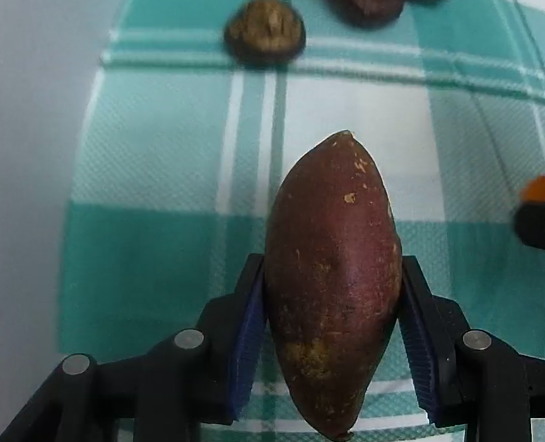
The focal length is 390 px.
Taking pixel (60,357) as the reference, pixel (361,79) is farther away by 4.0 cm.
Pixel (278,323) appears at a camera distance of 10.5 cm.
The camera depth at pixel (378,156) is 17.8 cm.
Between pixel (263,422) and pixel (375,347), the one closer to the camera is pixel (375,347).
